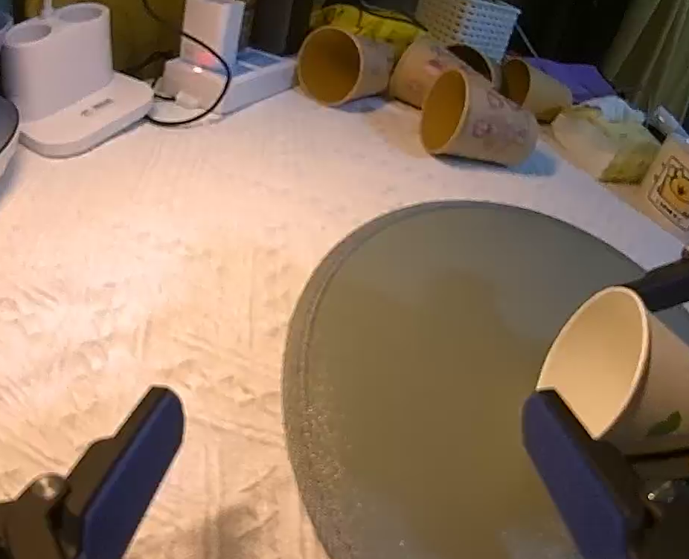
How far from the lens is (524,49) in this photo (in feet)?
3.437

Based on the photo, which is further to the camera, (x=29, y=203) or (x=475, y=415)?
(x=29, y=203)

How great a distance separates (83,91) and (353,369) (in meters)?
0.275

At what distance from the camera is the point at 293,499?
0.142 meters

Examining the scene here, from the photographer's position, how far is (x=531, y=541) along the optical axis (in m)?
0.143

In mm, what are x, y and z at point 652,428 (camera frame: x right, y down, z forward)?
(111, 54, 131)

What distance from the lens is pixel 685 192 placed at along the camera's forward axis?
1.147ft

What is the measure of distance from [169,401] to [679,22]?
4.368ft

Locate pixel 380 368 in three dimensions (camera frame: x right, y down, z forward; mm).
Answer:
(15, 38, 190)

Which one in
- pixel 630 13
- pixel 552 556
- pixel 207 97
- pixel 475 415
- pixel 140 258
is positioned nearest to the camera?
pixel 552 556

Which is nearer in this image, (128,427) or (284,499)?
(128,427)

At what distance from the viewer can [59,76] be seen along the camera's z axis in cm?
24.6

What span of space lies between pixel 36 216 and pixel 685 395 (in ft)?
1.018

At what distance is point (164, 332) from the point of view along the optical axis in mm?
177

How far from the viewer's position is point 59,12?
0.239 m

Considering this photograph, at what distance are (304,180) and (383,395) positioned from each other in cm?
15.9

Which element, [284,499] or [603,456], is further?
[284,499]

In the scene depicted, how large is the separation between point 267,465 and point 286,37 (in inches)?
14.20

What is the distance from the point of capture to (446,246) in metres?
0.265

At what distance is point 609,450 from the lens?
8.1 centimetres

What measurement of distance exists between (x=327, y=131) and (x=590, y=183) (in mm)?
267

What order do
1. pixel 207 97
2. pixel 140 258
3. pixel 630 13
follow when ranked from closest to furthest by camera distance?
pixel 140 258 < pixel 207 97 < pixel 630 13

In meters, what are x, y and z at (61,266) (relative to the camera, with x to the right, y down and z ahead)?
(-0.133, -0.006, 0.185)
